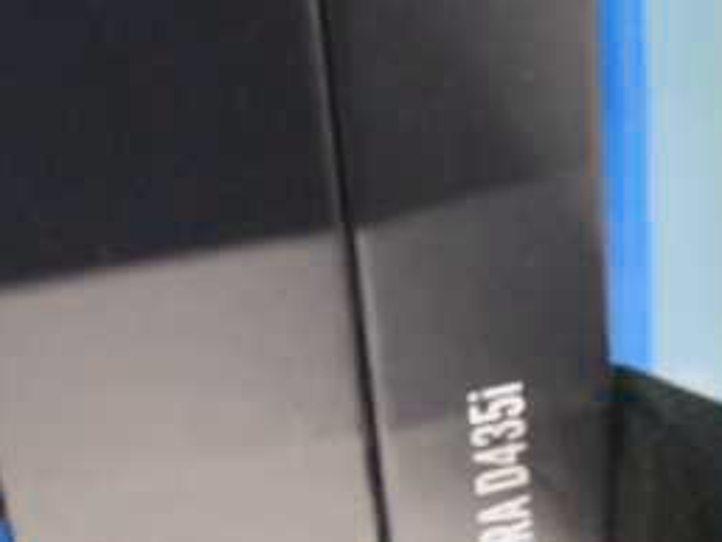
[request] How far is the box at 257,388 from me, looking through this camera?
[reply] 14.6 cm
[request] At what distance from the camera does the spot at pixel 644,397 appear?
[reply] 15.1 cm
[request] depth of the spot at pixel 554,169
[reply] 14.2 cm
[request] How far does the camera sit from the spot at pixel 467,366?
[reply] 14.8 cm
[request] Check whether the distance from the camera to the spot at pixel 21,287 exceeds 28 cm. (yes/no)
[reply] No
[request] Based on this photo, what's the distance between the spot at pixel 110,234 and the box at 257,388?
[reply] 1.8 cm
